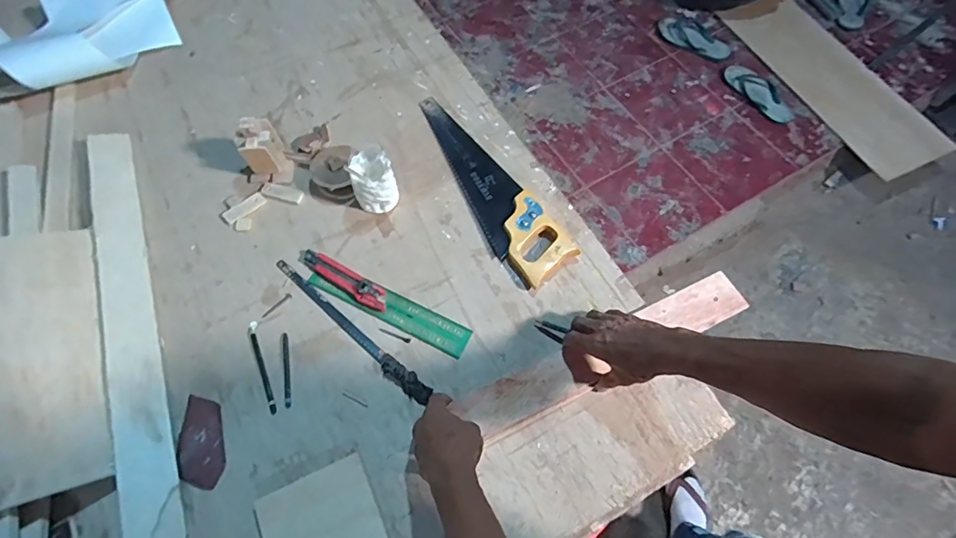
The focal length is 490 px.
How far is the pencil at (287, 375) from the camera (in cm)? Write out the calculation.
Edges: (284, 333), (289, 408)
Real size across the view ≈ 10.3 cm
Size in the image = sqrt((289 - 284)^2 + (408 - 333)^2) = 75 px
Depth = focal length * real size / size in the image = 490 * 10.3 / 75 = 67.3 cm
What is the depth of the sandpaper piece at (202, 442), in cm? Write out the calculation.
Edges: (202, 397), (202, 490)
Real size across the view ≈ 11.6 cm
Size in the image = 490 - 397 = 93 px
Depth = focal length * real size / size in the image = 490 * 11.6 / 93 = 61.1 cm
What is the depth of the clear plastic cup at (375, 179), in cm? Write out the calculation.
Edges: (362, 147), (386, 213)
Real size across the view ≈ 10.7 cm
Size in the image = sqrt((386 - 362)^2 + (213 - 147)^2) = 70 px
Depth = focal length * real size / size in the image = 490 * 10.7 / 70 = 74.9 cm
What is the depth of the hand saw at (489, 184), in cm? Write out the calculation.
Edges: (420, 105), (560, 267)
Real size across the view ≈ 35.2 cm
Size in the image = sqrt((560 - 420)^2 + (267 - 105)^2) = 214 px
Depth = focal length * real size / size in the image = 490 * 35.2 / 214 = 80.6 cm
